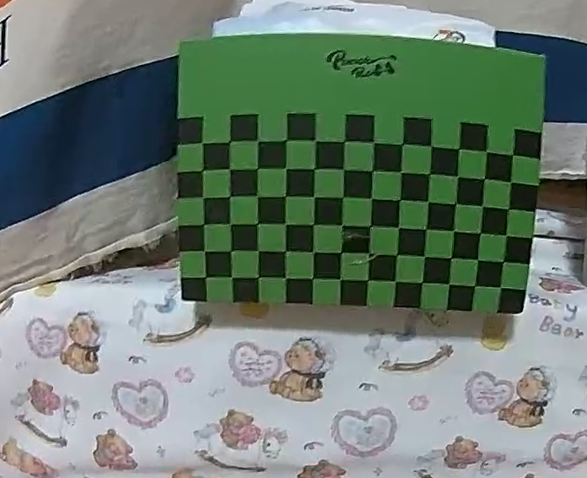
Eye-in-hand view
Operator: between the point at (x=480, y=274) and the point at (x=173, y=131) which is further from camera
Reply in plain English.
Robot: Looks like the point at (x=173, y=131).
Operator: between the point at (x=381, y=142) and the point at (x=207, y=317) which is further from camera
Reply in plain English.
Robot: Looks like the point at (x=207, y=317).
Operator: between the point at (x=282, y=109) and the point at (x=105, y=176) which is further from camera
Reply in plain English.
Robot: Looks like the point at (x=105, y=176).
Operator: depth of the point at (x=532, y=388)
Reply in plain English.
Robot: Approximately 26.4 cm.
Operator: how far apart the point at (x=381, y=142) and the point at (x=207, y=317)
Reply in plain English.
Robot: Around 12.9 cm, point to point.
